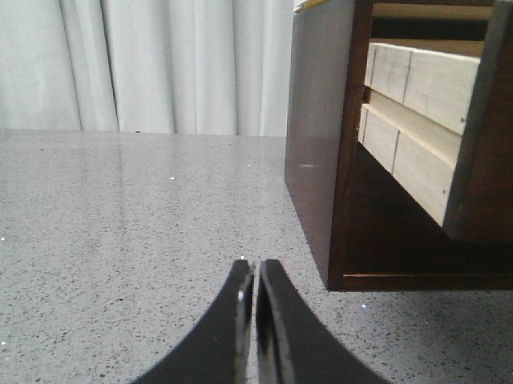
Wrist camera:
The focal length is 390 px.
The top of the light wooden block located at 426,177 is 5.2 in above the table.
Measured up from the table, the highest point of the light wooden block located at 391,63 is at 6.8 in.
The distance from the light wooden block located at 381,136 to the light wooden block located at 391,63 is 1.5 in.
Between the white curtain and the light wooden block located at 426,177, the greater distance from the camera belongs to the white curtain.
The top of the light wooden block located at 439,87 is 6.7 in above the table.
